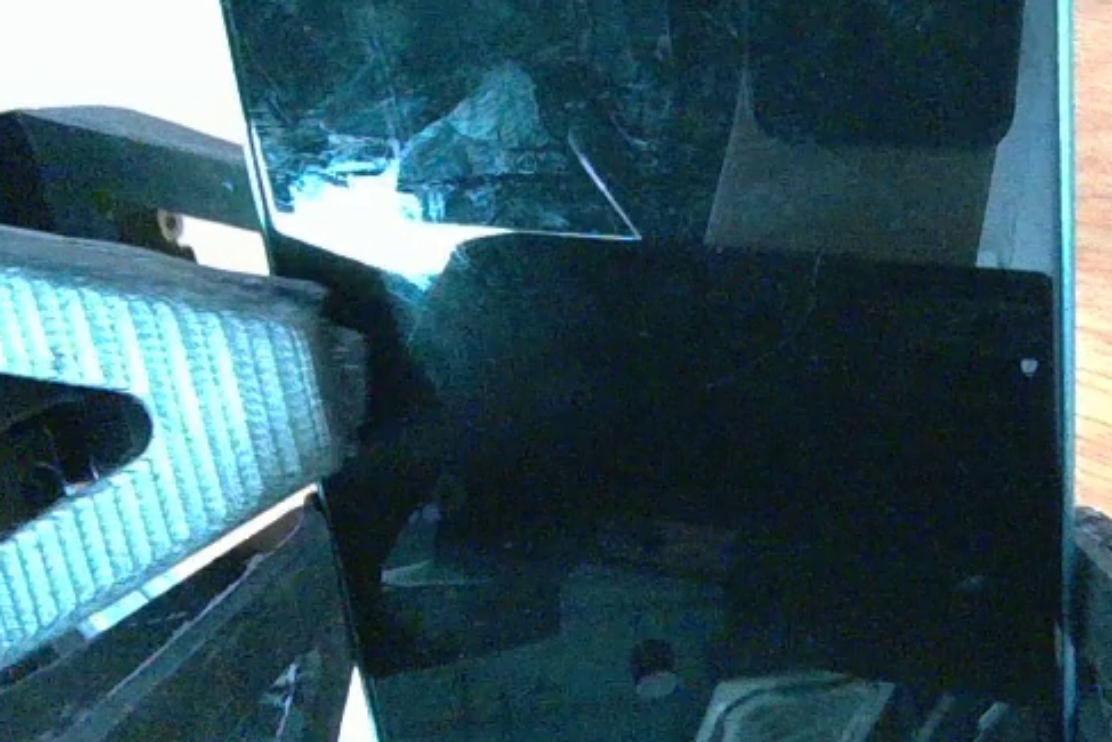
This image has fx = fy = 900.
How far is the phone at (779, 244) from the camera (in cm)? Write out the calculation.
Physical size ≈ 6.9 cm
Endpoints: (268, 248), (1069, 243)
Apparent size = √((1069 − 268)² + (248 − 243)²) = 801 px
Distance from the camera = focal length × physical size / apparent size = 900 × 6.9 / 801 = 7.8 cm
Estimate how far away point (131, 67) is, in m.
0.367
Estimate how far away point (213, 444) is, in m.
0.075
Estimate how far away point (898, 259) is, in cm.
7.4
